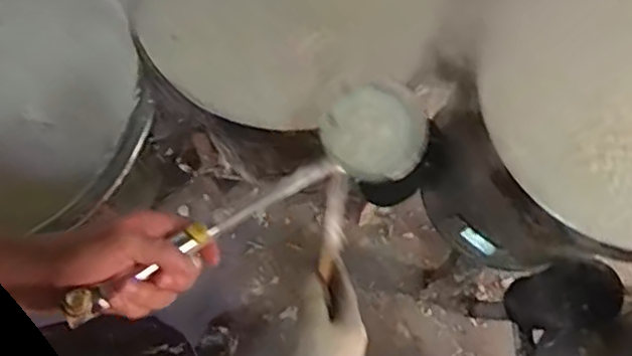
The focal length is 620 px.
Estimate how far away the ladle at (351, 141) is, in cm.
50.6
